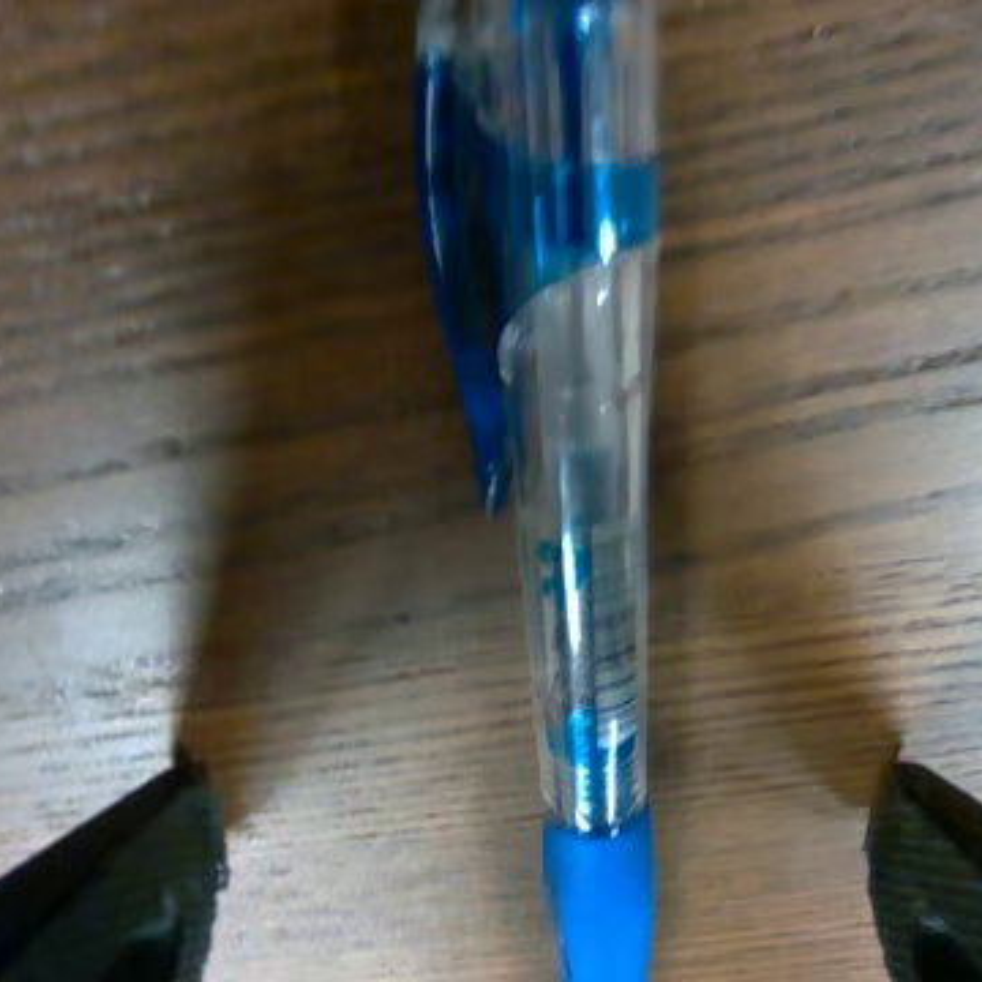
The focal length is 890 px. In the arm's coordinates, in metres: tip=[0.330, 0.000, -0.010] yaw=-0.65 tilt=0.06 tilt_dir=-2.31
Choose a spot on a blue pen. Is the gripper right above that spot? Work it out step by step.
Blue pen: at (536, 66)
Going straight down, the gripper lands at: (544, 806)
Error right in the picture ≈ -0.001 m
Error up in the picture ≈ 0.072 m
Picture right, in the arm's axes = (cos(yaw), sin(yaw)) = (cos(-0.65), sin(-0.65)) = (0.796, -0.605)
Picture up, in the arm's axes = (-sin(yaw), cos(yaw)) = (0.605, 0.796)
Move = error right × picture right + error up × picture up = -0.001 × (0.796, -0.605) + 0.072 × (0.605, 0.796) = (0.043, 0.058) m
New position = tip + move = (0.330, 0.000) + (0.043, 0.058) = (0.373, 0.058) m
Length of the move = √(0.043² + 0.058²) = 0.072 m
Lined up (within 0.02 m)? 0.072 ≥ 0.02, so no
